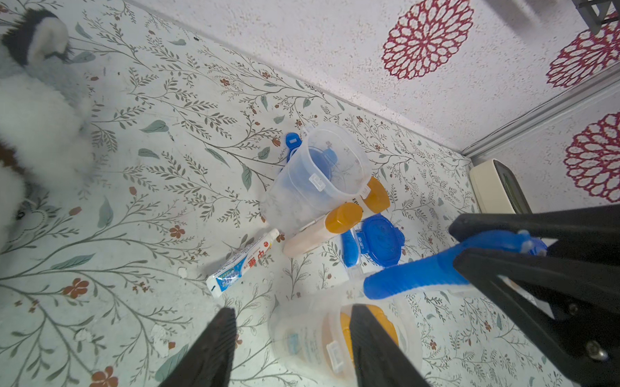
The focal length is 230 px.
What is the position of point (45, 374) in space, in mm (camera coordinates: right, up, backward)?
(-202, -130, -170)

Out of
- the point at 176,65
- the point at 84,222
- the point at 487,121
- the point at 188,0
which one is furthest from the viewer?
the point at 487,121

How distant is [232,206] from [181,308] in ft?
0.385

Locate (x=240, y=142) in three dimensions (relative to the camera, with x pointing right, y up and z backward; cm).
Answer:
(-10.5, 7.2, -34.0)

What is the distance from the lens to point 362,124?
52.8 cm

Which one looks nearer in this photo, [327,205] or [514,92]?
[327,205]

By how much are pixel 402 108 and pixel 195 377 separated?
2.260ft

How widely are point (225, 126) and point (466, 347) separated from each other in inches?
20.80

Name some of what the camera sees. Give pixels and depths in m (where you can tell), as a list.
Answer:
- toothbrush (414,274)
- small toothpaste tube (242,265): 0.264 m

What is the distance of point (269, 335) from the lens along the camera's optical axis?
0.263 m

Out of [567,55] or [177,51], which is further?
[567,55]

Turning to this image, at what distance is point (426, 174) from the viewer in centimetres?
58.3

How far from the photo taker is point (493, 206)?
66.1 cm

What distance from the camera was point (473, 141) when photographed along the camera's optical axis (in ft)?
2.625

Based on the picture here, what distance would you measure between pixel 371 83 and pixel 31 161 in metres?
0.573

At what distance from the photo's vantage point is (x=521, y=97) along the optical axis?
652 millimetres

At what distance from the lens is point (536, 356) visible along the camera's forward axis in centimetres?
51.7

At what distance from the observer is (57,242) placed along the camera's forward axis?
0.199 meters
